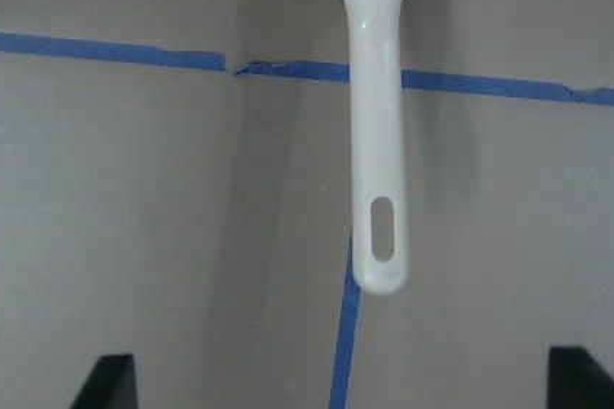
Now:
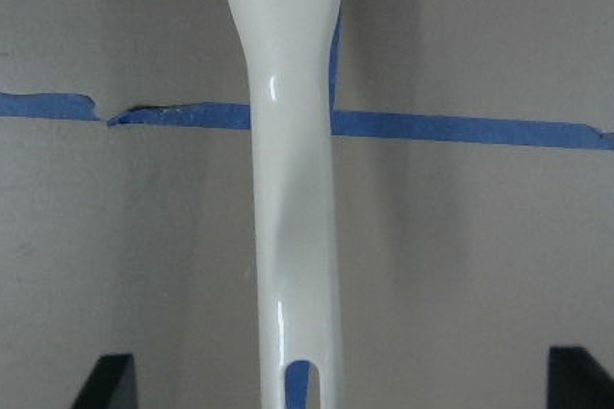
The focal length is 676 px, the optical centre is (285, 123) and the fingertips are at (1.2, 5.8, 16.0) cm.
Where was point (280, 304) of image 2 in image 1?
[369, 163]
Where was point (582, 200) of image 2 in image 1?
[559, 139]
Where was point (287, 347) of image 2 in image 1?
[373, 189]
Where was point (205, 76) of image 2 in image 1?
[302, 42]
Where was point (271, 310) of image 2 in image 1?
[363, 167]
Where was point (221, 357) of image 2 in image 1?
[302, 250]
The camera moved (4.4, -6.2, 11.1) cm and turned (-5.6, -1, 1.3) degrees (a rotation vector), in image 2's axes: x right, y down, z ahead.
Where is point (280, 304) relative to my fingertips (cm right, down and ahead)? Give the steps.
Same point in image 1: (369, 163)
Lens distortion: small
With the camera's turn undone = (369, 163) rotated by (5.6, 1, -1.3) degrees = (381, 95)
Disparity in y = 95 - 304 = -209 px
Pixels from centre = 95 - 123 = -28 px
Depth = (focal length * move down - pixels from centre * move ahead) / disparity = (676 * (-6.2) - (-28) * 11.1) / (-209) = (-4191.2 - (-310.8)) / (-209) = -3880.4 / (-209) = 18.6 cm
Right of the camera = (x - centre x) * depth / focal length = (280 - 285) * 18.6 / 676 = -0.1 cm
Down from the camera = (y - centre y) * depth / focal length = (304 - 123) * 18.6 / 676 = 5.0 cm
From the fingertips = (right, down, depth) - fingertips = (-0.1, 5.0, 18.6) - (1.2, 5.8, 16.0) = (-1.3, -0.8, 2.6) cm
Between the fingers? no
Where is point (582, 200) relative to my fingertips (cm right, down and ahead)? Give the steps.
Same point in image 1: (559, 139)
Lens distortion: small
With the camera's turn undone = (559, 139) rotated by (5.6, 1, -1.3) degrees = (573, 66)
Disparity in y = 66 - 200 = -134 px
Pixels from centre = 66 - 123 = -57 px
Depth = (focal length * move down - pixels from centre * move ahead) / disparity = (676 * (-6.2) - (-57) * 11.1) / (-134) = (-4191.2 - (-632.7)) / (-134) = -3558.5 / (-134) = 26.6 cm
Right of the camera = (x - centre x) * depth / focal length = (582 - 285) * 26.6 / 676 = 11.7 cm
Down from the camera = (y - centre y) * depth / focal length = (200 - 123) * 26.6 / 676 = 3.0 cm
From the fingertips = (right, down, depth) - fingertips = (11.7, 3.0, 26.6) - (1.2, 5.8, 16.0) = (10.5, -2.8, 10.6) cm
Between the fingers? no
